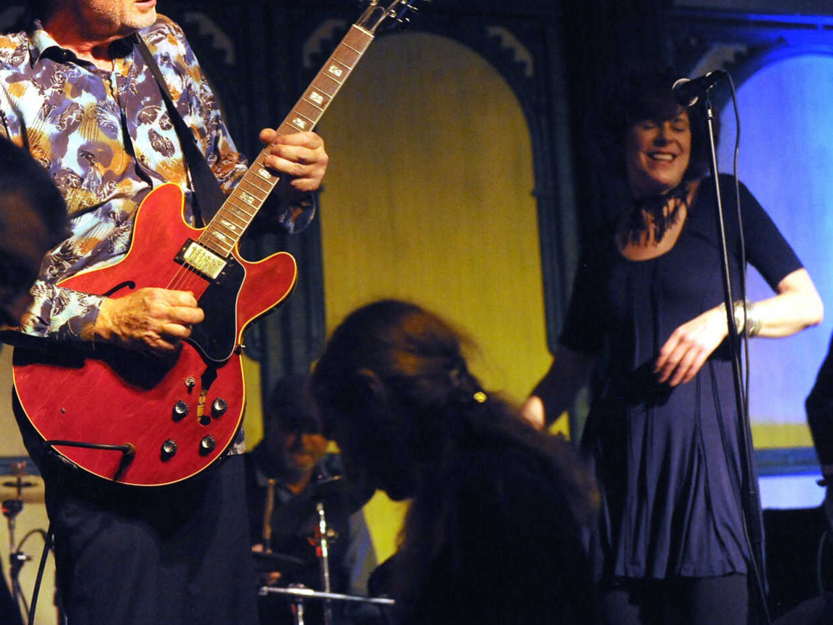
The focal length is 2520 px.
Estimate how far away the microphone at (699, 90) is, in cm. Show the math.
Edge pixels: (672, 93), (727, 79)
Real size across the line of sight ~ 14.5 cm
Size in the image = sqrt((727 - 672)**2 + (93 - 79)**2) = 57 px
Distance from the camera = focal length * real size / size in the image = 2520 * 14.5 / 57 = 641.1 cm
